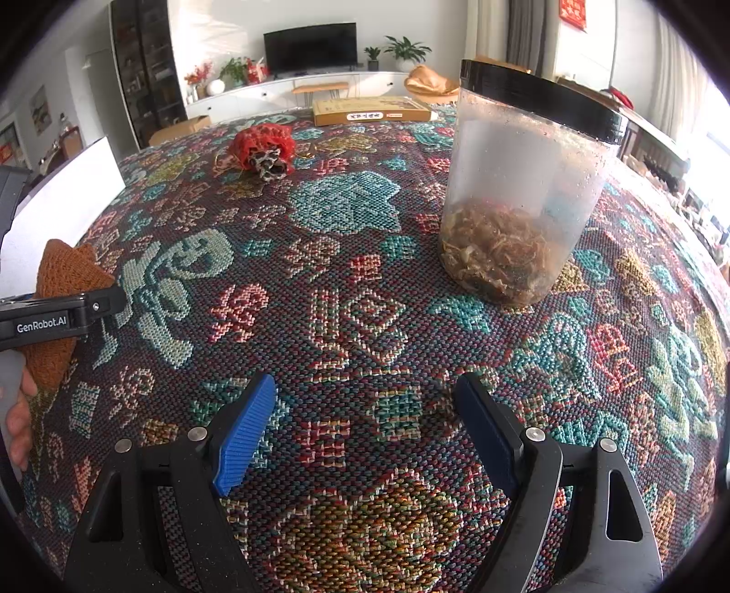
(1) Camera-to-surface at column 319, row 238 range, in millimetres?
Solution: 183 millimeters.
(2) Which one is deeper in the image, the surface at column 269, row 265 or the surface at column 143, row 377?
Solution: The surface at column 269, row 265.
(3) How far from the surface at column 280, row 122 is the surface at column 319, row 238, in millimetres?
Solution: 351 millimeters.
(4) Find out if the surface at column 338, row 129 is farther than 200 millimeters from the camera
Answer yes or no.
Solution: Yes.
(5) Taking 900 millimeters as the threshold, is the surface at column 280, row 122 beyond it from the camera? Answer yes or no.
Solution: No.
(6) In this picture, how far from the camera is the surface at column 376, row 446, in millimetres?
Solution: 102 millimeters.
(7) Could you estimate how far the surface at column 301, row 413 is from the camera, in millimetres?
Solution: 112 millimeters.
